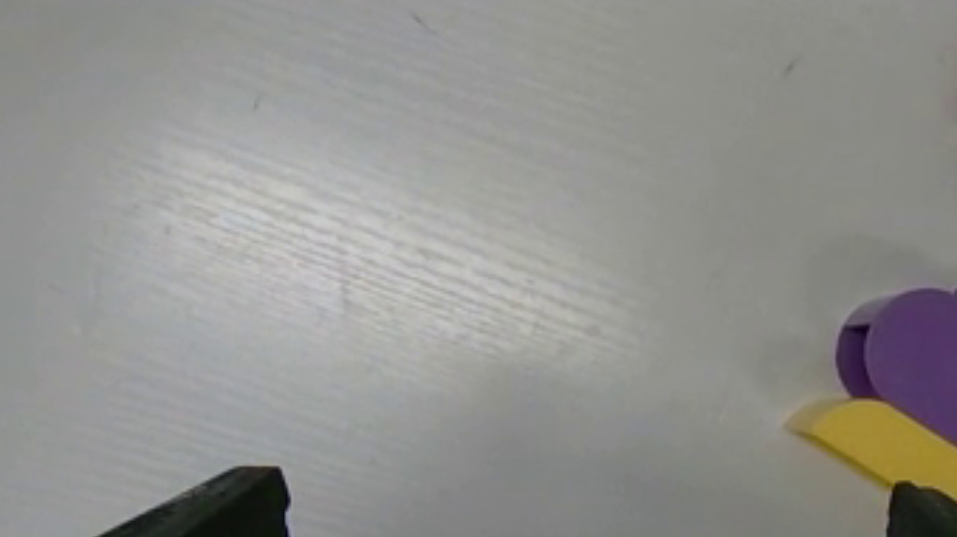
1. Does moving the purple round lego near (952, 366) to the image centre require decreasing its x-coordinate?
Yes
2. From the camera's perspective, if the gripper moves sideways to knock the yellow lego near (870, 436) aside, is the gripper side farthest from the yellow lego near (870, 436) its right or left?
Left
